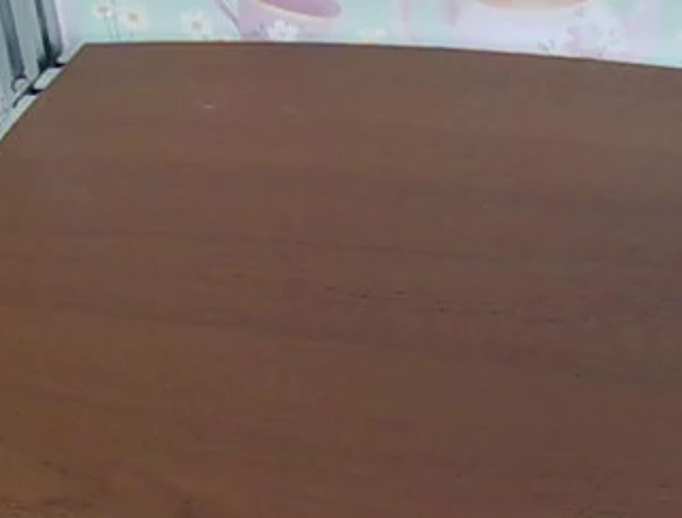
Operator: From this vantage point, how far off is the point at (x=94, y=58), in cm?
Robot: I'd estimate 43.6 cm.
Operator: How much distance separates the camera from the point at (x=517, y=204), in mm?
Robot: Roughly 318 mm from the viewpoint.
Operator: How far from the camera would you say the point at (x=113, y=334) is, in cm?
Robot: About 27.9 cm.
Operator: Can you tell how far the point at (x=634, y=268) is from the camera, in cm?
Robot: Looks like 28.8 cm.
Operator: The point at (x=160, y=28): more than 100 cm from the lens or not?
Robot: No.
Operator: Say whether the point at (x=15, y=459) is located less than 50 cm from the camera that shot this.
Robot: Yes.
